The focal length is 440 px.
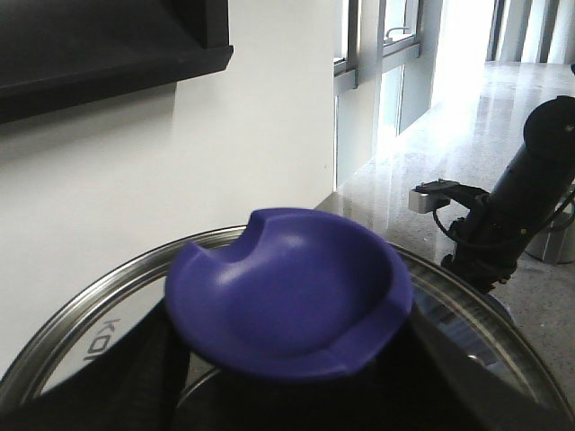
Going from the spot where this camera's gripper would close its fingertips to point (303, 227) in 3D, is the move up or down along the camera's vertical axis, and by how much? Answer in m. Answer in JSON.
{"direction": "up", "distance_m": 0.024}

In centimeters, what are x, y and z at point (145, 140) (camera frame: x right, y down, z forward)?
(-14.3, -5.8, 44.7)

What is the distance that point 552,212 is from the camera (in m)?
0.448

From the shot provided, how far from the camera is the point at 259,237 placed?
128 mm

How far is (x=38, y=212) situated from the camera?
36.6 cm

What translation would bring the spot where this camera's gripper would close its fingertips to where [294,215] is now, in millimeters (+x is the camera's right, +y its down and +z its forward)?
(2, -28, 17)

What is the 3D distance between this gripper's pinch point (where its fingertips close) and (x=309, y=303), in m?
0.008

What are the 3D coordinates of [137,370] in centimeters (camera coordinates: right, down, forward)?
(-3.1, 3.5, 9.1)

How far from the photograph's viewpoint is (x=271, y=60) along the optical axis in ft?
1.997

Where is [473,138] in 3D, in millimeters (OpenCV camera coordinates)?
(480, -153, 1156)

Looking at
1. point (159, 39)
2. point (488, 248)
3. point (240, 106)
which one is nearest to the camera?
point (159, 39)

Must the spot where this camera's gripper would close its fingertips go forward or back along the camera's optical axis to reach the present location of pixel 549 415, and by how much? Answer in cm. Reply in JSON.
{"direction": "back", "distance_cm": 4.8}

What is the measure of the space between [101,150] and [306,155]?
40.8cm

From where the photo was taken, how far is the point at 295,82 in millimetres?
672

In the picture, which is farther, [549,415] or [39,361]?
[39,361]

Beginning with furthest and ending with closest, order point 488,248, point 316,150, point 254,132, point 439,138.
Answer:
point 439,138, point 316,150, point 254,132, point 488,248

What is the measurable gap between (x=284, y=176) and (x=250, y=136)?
4.95 inches

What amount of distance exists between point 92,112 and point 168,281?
1.074ft

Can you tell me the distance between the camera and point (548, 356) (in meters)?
0.489

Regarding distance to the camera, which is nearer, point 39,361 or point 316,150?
point 39,361

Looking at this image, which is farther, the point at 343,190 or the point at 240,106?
the point at 343,190

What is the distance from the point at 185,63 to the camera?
37.7 cm

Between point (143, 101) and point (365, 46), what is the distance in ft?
4.372

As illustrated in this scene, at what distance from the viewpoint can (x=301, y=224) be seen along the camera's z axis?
0.433ft

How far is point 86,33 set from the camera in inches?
12.48

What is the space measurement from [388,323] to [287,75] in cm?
58.7

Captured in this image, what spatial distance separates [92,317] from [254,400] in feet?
0.241
